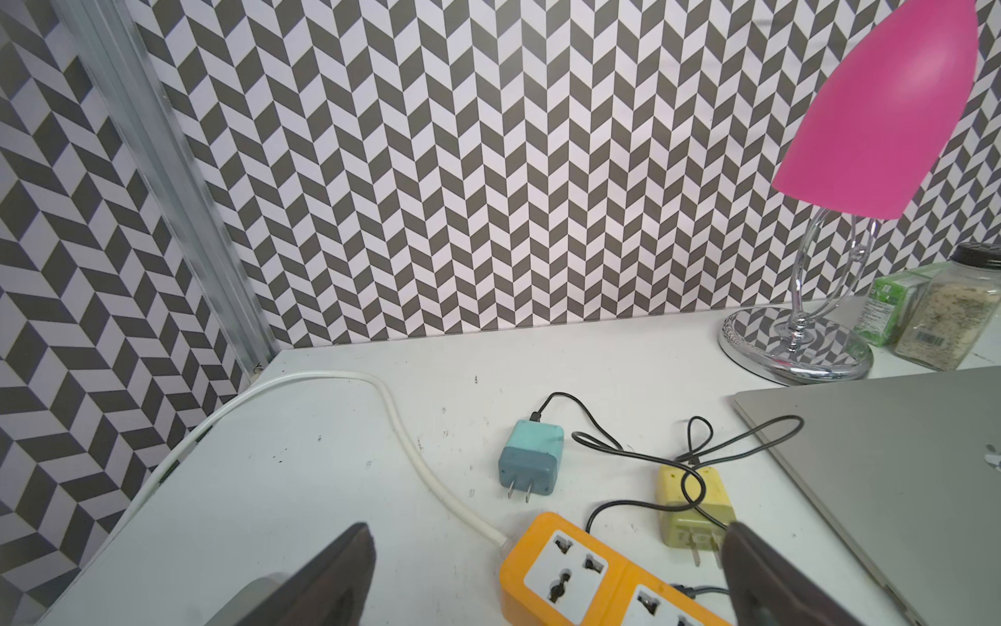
(1) The teal charger at (533,448): how wide?
Solution: 42 mm
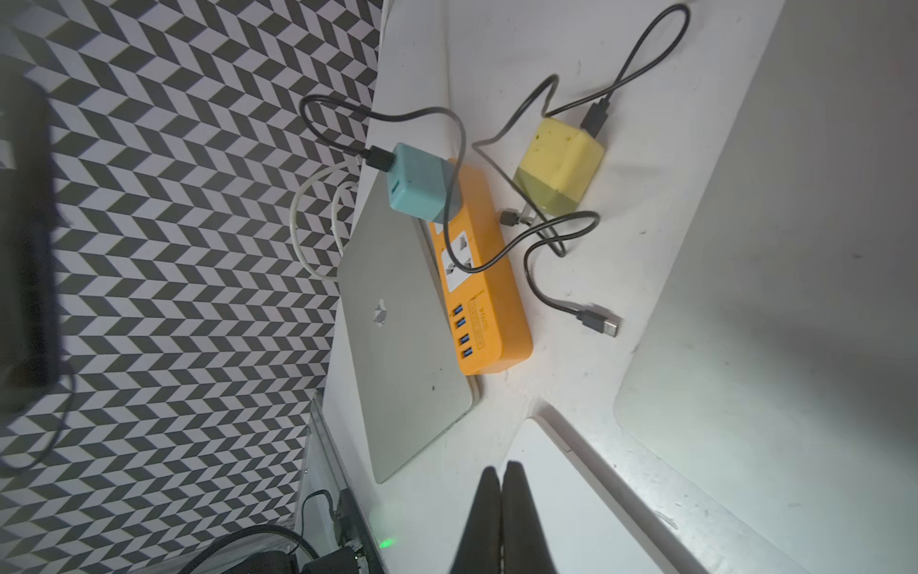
(2) The teal adapter at (419,176): how wide?
Solution: 57 mm
